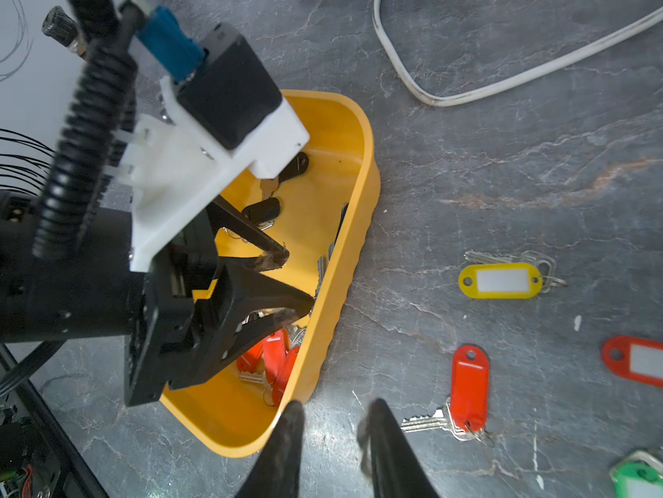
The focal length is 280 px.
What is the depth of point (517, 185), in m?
0.20
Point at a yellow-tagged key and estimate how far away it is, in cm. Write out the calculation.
Location: (514, 281)
Endpoints: (500, 264), (500, 298)
Span in pixels = 298 - 264 = 34 px
Real span ≈ 2.2 cm
Distance = focal length · real span / span in pixels = 280 · 2.2 / 34 = 18.1 cm
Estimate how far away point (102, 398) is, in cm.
34.3
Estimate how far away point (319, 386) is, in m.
0.23
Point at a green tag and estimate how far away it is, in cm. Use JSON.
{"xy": [638, 481], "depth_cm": 14.3}
